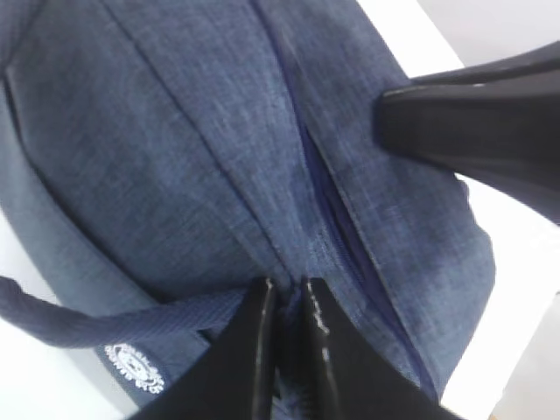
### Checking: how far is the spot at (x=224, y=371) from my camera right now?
Looks like 2.9 in.

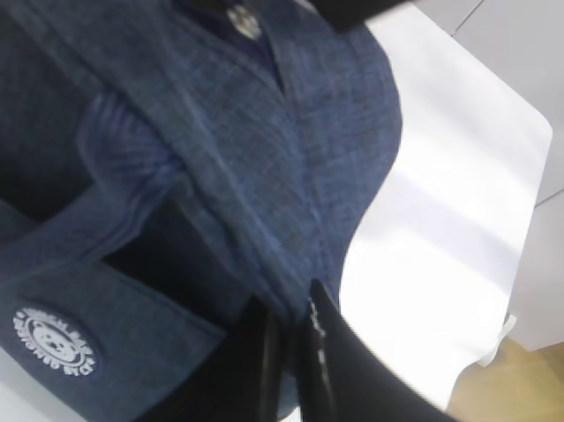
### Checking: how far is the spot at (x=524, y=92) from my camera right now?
Looks like 27.9 in.

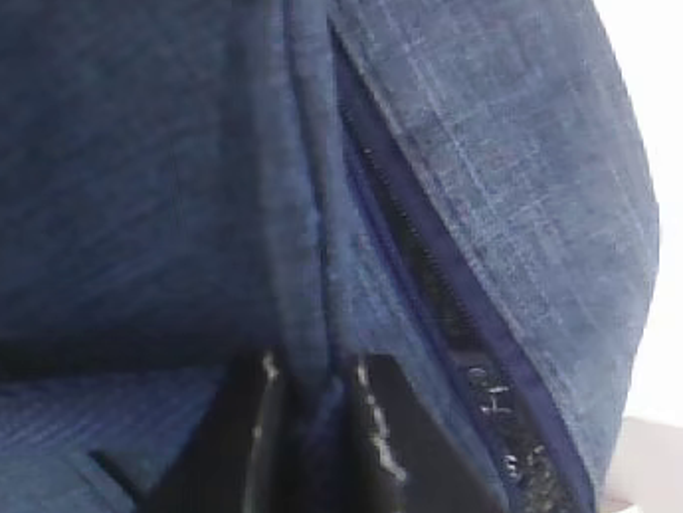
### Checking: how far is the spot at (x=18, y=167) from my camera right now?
Looks like 4.4 in.

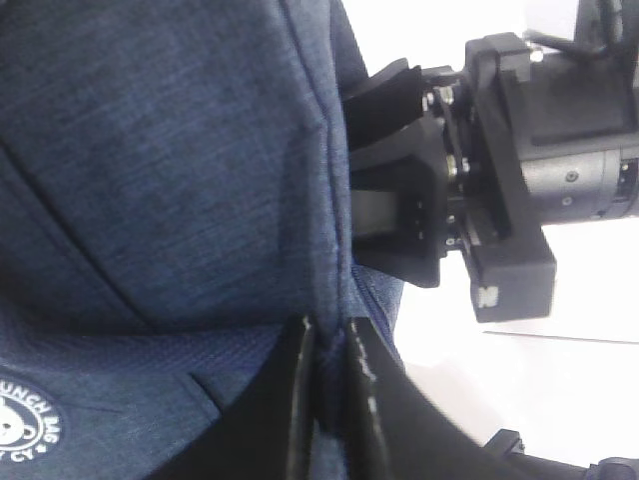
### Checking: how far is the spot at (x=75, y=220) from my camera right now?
Looks like 4.3 in.

